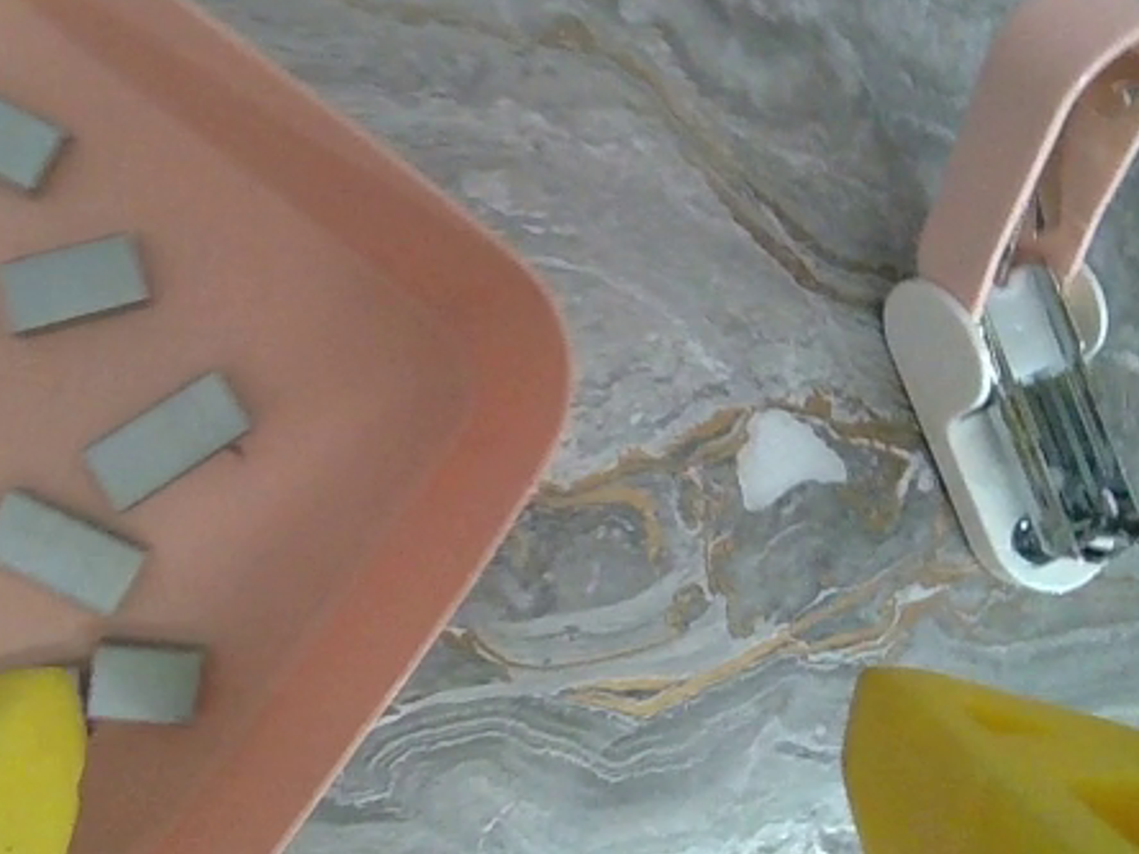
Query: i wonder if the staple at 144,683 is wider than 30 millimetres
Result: no
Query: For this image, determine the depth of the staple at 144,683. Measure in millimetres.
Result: Roughly 168 millimetres.
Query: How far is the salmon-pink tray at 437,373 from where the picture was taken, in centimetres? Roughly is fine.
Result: Its depth is about 18 centimetres.
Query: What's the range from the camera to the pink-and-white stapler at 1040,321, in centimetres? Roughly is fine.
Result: Looks like 18 centimetres.
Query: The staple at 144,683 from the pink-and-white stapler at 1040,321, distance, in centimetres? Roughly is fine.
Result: My estimate is 17 centimetres.
